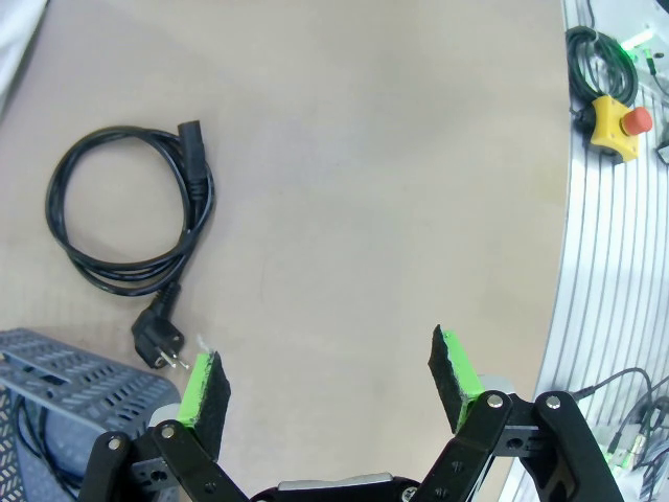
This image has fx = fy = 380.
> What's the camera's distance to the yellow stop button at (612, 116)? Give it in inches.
16.0 inches, roughly.
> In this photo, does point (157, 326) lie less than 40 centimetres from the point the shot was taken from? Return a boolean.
true
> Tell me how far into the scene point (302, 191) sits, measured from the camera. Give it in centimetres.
Around 29.5 centimetres.
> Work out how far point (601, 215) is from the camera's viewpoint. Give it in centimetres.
About 45.9 centimetres from the camera.
